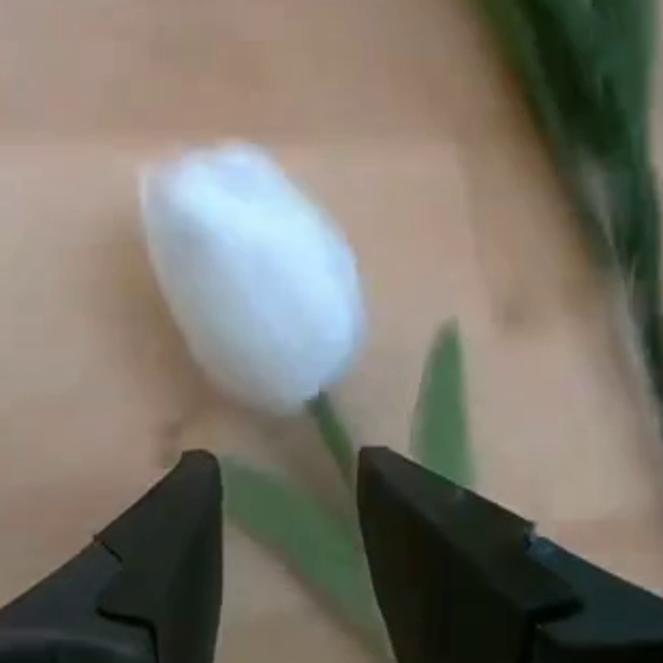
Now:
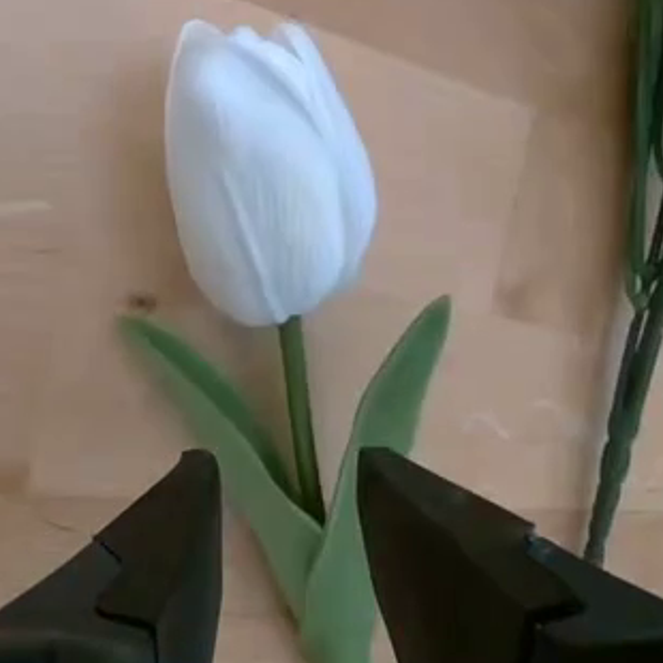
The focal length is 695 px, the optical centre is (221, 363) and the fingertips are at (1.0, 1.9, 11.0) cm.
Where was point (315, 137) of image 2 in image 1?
[290, 220]
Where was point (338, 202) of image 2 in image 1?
[328, 266]
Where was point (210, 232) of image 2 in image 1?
[222, 328]
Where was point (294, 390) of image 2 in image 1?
[343, 460]
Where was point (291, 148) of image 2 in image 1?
[273, 234]
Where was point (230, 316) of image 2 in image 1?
[262, 408]
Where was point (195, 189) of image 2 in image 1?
[197, 297]
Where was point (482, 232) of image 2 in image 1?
[459, 261]
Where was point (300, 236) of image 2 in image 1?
[299, 308]
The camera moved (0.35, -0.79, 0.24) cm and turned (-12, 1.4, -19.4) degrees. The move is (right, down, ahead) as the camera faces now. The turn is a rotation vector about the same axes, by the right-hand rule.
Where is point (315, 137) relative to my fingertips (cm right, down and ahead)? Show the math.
Match in image 1: (290, 220)
Lens distortion: small
Corrected for the turn = (290, 220) rotated by (12, -1.4, 19.4) degrees = (349, 94)
Shift in y = 94 - 137 = -43 px
Pixels from centre = 94 - 363 = -269 px
Depth = (focal length × move down - pixels from centre × move ahead) / shift = (695 × (-0.79) - (-269) × 0.24) / (-43) = (-549.05 - (-64.56)) / (-43) = -484.49 / (-43) = 11.3 cm
Right of the camera = (x - centre x) × depth / focal length = (315 - 221) × 11.3 / 695 = 1.5 cm
Down from the camera = (y - centre y) × depth / focal length = (137 - 363) × 11.3 / 695 = -3.7 cm
Offset = (right, down, depth) - fingertips = (1.5, -3.7, 11.3) - (1.0, 1.9, 11.0) = (0.5, -5.6, 0.3) cm
Would closing now pinch that exact spot? no
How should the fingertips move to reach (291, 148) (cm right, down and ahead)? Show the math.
Match in image 1: (273, 234)
Lens distortion: small
Corrected for the turn = (273, 234) rotated by (12, -1.4, 19.4) degrees = (326, 102)
Shift in y = 102 - 148 = -46 px
Pixels from centre = 102 - 363 = -261 px
Depth = (focal length × move down - pixels from centre × move ahead) / shift = (695 × (-0.79) - (-261) × 0.24) / (-46) = (-549.05 - (-62.64)) / (-46) = -486.41 / (-46) = 10.6 cm
Right of the camera = (x - centre x) × depth / focal length = (291 - 221) × 10.6 / 695 = 1.1 cm
Down from the camera = (y - centre y) × depth / focal length = (148 - 363) × 10.6 / 695 = -3.3 cm
Offset = (right, down, depth) - fingertips = (1.1, -3.3, 10.6) - (1.0, 1.9, 11.0) = (0.1, -5.2, -0.4) cm
Would closing now pinch that exact spot? no
